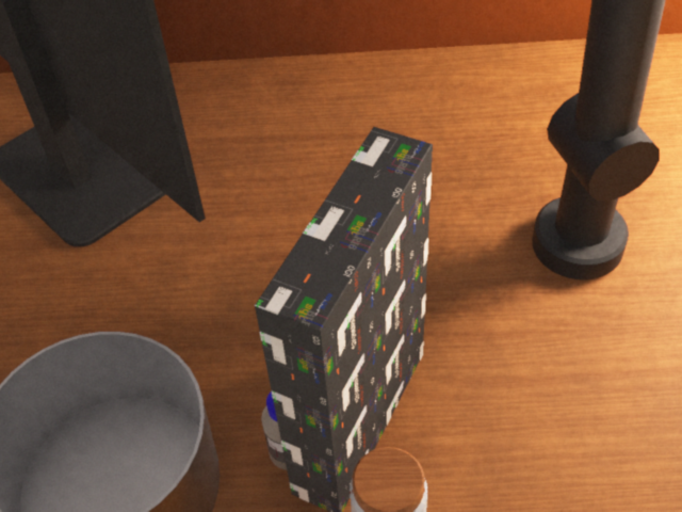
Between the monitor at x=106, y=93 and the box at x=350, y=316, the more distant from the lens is the monitor.
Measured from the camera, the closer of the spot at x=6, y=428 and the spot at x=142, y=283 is the spot at x=6, y=428.
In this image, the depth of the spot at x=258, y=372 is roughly 0.960 m.
